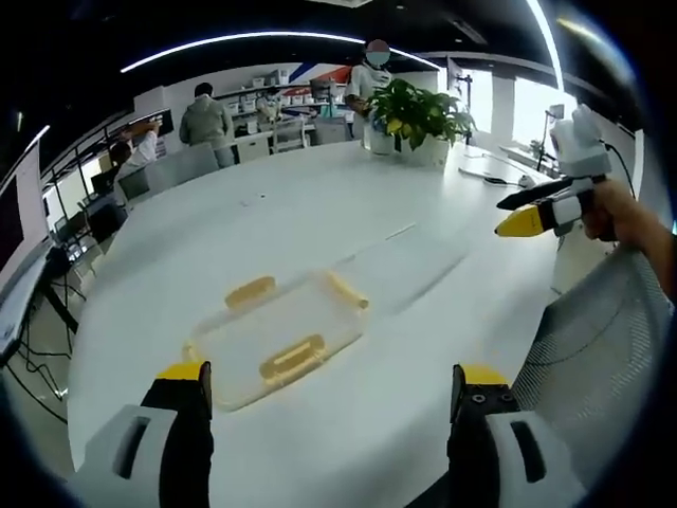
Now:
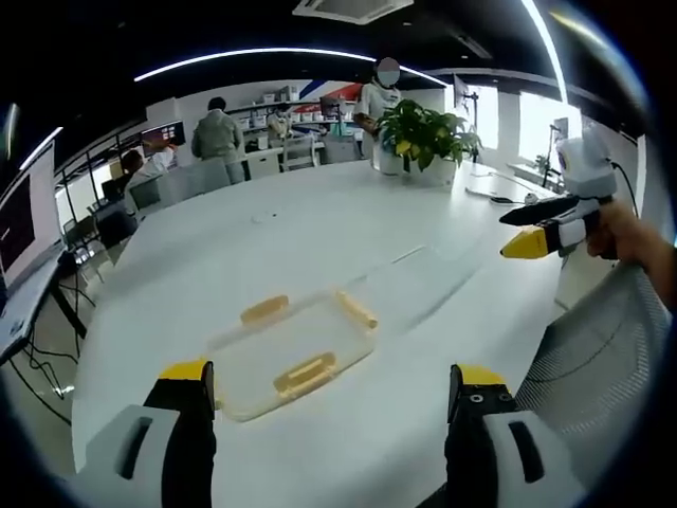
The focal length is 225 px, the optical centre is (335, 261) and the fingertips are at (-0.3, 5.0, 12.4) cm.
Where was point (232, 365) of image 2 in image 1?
[218, 351]
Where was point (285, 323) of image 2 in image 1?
[271, 305]
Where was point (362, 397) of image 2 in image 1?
[353, 383]
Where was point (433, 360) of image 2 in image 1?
[427, 343]
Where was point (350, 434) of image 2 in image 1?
[342, 423]
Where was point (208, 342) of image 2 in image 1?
[194, 328]
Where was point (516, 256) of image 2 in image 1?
[511, 235]
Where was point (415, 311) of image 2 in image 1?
[407, 291]
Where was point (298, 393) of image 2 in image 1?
[287, 379]
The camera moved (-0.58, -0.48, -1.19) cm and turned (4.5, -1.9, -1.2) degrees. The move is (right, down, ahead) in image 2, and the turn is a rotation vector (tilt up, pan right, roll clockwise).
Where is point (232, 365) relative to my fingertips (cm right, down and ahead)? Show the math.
Same point in image 1: (218, 351)
Lens distortion: too large to triangulate
Estimated depth ≈ 20.9 cm
Right of the camera ≈ -11.3 cm
Down from the camera ≈ 11.4 cm
Offset = (right, down, depth) − fingertips = (-11.3, 11.4, 20.9) − (-0.3, 5.0, 12.4) = (-11.0, 6.4, 8.5) cm
Would closing now pinch that exact spot? no
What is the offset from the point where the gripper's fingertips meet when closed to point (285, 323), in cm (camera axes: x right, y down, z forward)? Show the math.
Same point in image 1: (271, 305)
Lens distortion: small
With the camera's turn undone = (271, 305) rotated by (-4.5, 1.9, 1.2) degrees = (277, 322)
Shift in x = 277 − 285 = -8 px, too small to triangulate
Estimated depth ≈ 26.1 cm
Right of the camera ≈ -6.2 cm
Down from the camera ≈ 7.5 cm
Offset = (right, down, depth) − fingertips = (-6.2, 7.5, 26.1) − (-0.3, 5.0, 12.4) = (-5.9, 2.5, 13.7) cm
Would closing now pinch that exact spot? no
